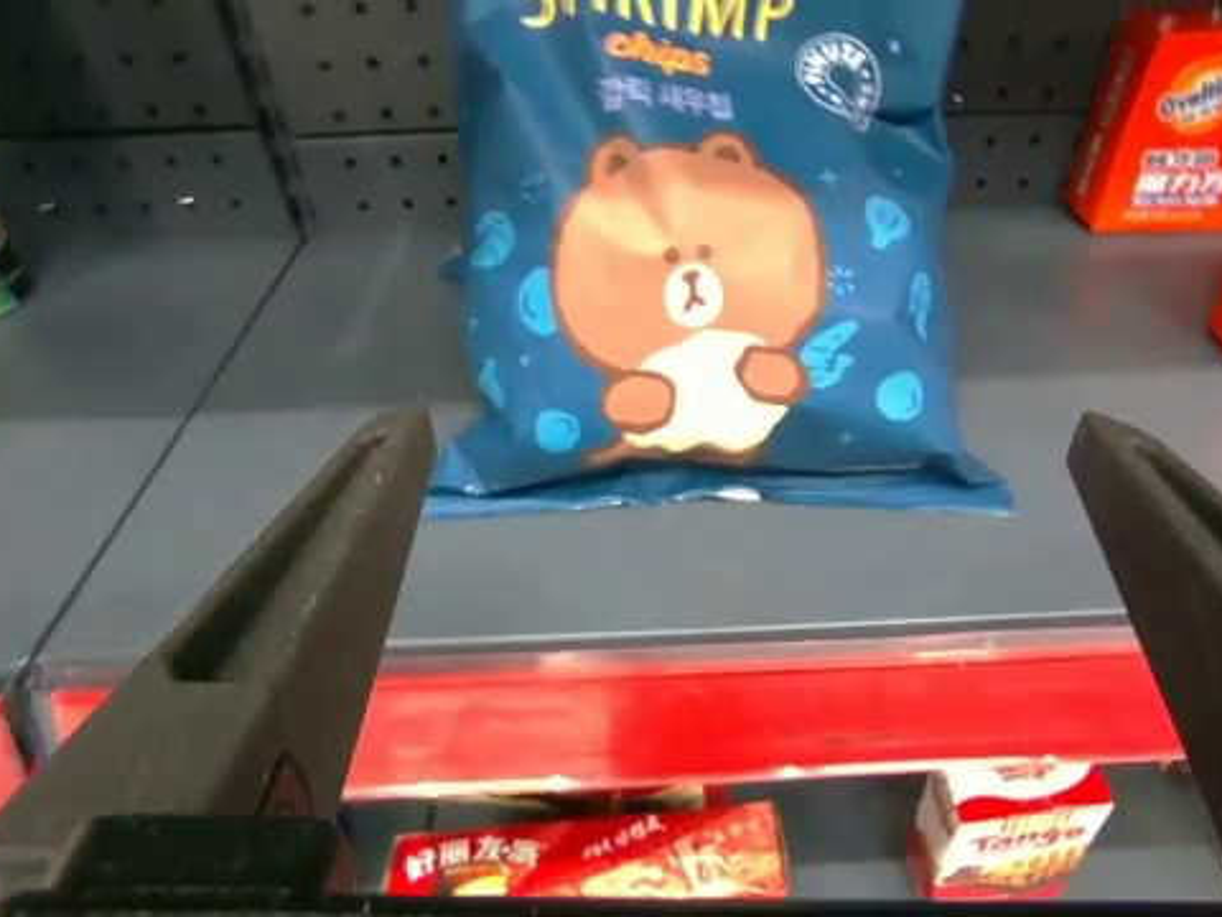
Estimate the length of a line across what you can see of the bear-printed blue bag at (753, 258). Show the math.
Real size ≈ 15.5 cm
Edges: (467, 258), (938, 258)
Size in the image = 938 − 467 = 471 px
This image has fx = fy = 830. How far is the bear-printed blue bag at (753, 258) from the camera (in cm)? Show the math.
Distance = focal length × real size / size in the image = 830 × 15.5 / 471 = 27.3 cm
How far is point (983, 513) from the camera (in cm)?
28.9
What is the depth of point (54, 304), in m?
0.403
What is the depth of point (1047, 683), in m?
0.256
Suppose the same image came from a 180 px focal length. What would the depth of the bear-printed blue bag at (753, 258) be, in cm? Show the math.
Distance = focal length × real size / size in the image = 180 × 15.5 / 471 = 5.9 cm
